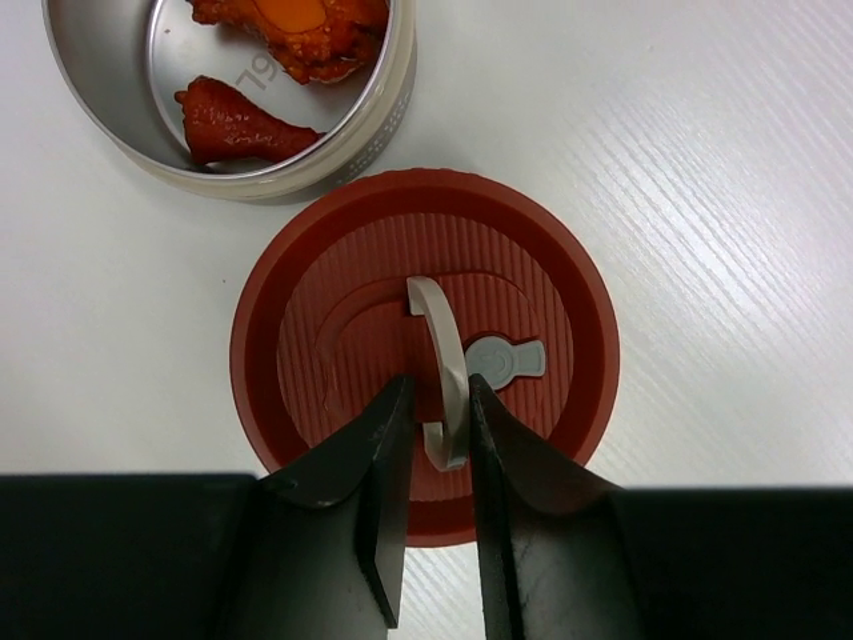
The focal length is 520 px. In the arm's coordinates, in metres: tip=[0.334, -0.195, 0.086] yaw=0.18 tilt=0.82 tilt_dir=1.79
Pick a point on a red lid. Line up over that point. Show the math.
Red lid: pixel (333, 334)
Where the gripper would land: (436, 387)
Offset right in the image ~ -0.032 m
Offset up in the image ~ 0.015 m
Image right, in the arm's axes = (cos(yaw), sin(yaw)) = (cos(0.18), sin(0.18)) = (0.984, 0.179)
Image up, in the arm's axes = (-sin(yaw), cos(yaw)) = (-0.179, 0.984)
Move = offset right * image right + offset up * image up = -0.032 * (0.984, 0.179) + 0.015 * (-0.179, 0.984) = (-0.034, 0.009) m
Target = tip + move = (0.334, -0.195) + (-0.034, 0.009) = (0.300, -0.186) m
Distance to move = sqrt((-0.034)**2 + 0.009**2) = 0.035 m
Already lined up (within 0.02 m)? 0.035 >= 0.02, so no
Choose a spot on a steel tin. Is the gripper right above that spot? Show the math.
Steel tin: pixel (387, 107)
Where the gripper would land: (436, 387)
Offset right in the image ~ -0.017 m
Offset up in the image ~ 0.087 m
Image right, in the arm's axes = (cos(yaw), sin(yaw)) = (cos(0.18), sin(0.18)) = (0.984, 0.179)
Image up, in the arm's axes = (-sin(yaw), cos(yaw)) = (-0.179, 0.984)
Move = offset right * image right + offset up * image up = -0.017 * (0.984, 0.179) + 0.087 * (-0.179, 0.984) = (-0.032, 0.083) m
Target = tip + move = (0.334, -0.195) + (-0.032, 0.083) = (0.302, -0.112) m
Distance to move = sqrt((-0.032)**2 + 0.083**2) = 0.089 m
Lined up (within 0.02 m)? 0.089 >= 0.02, so no
